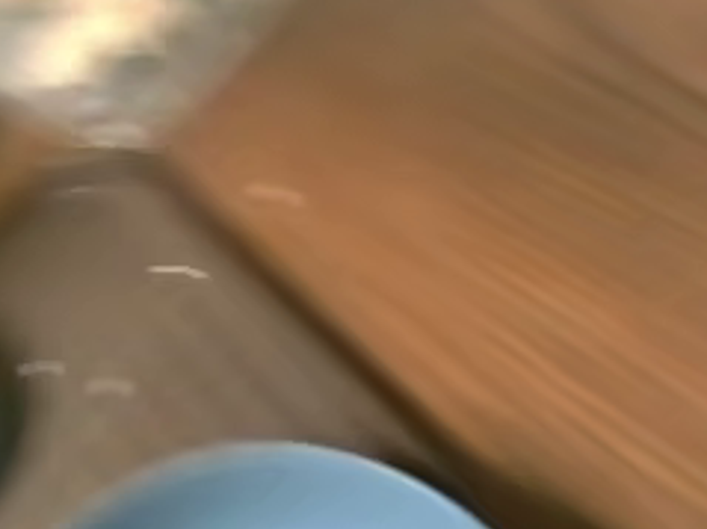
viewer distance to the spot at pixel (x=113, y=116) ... 48.7 centimeters
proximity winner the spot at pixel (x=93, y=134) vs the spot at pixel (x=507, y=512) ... the spot at pixel (x=507, y=512)
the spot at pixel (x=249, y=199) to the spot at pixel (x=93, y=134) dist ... 11.0 centimeters
